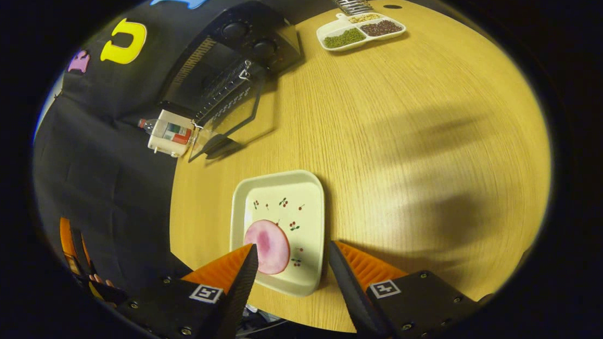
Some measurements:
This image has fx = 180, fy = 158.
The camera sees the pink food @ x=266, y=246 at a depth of 0.19 m.
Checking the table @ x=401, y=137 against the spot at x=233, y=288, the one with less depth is the spot at x=233, y=288.
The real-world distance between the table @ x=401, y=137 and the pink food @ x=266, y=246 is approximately 0.20 m.
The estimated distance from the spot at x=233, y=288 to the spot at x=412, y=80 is 0.25 m.
